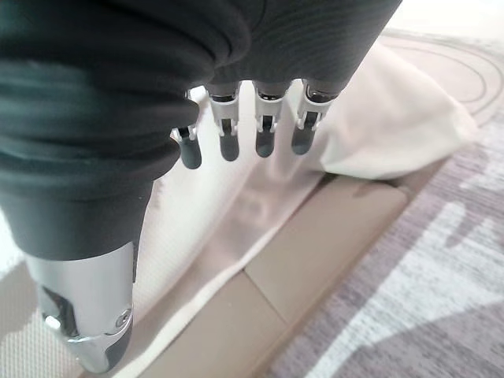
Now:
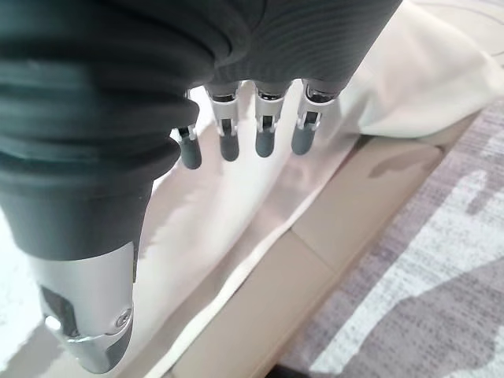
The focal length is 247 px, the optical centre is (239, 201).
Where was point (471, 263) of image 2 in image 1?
[440, 314]
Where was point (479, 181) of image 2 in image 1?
[450, 226]
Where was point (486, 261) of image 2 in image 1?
[455, 313]
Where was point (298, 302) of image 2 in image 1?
[242, 357]
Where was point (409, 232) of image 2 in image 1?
[378, 275]
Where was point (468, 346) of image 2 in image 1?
out of view
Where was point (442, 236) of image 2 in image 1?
[411, 282]
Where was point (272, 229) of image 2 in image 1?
[222, 269]
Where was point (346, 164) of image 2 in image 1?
[308, 201]
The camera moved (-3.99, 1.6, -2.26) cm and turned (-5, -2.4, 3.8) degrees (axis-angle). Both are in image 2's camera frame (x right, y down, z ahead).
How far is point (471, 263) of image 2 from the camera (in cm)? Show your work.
Match in image 1: (440, 314)
Lens distortion: small
With the camera's turn undone = (440, 314) rotated by (5, 2.4, -3.8) degrees = (457, 279)
Disparity in y = 279 - 263 = 16 px
Pixels from centre = 279 - 201 = 78 px
Depth = (focal length * move down - pixels from centre * move ahead) / disparity = (247 * 1.6 - 78 * (-2.26)) / 16 = (395.2 - (-176.28)) / 16 = 571.48 / 16 = 35.7 cm
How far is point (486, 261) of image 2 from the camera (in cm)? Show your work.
Match in image 1: (455, 313)
Lens distortion: small
With the camera's turn undone = (455, 313) rotated by (5, 2.4, -3.8) degrees = (473, 277)
Disparity in y = 277 - 261 = 16 px
Pixels from centre = 277 - 201 = 76 px
Depth = (focal length * move down - pixels from centre * move ahead) / disparity = (247 * 1.6 - 76 * (-2.26)) / 16 = (395.2 - (-171.76)) / 16 = 566.96 / 16 = 35.4 cm
